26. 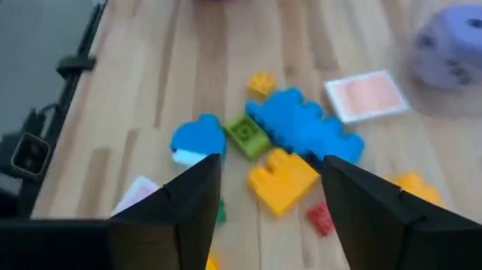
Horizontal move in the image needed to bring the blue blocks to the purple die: right.
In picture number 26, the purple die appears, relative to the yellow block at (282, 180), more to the right.
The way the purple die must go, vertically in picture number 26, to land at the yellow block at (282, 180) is down.
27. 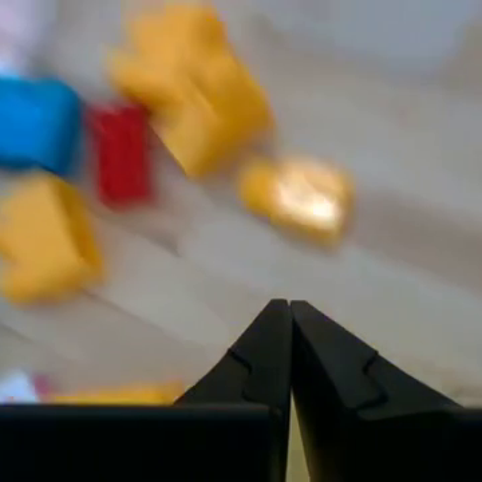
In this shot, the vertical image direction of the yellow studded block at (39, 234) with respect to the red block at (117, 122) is down.
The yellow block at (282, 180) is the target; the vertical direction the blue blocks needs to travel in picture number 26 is down.
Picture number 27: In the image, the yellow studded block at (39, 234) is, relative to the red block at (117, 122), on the left.
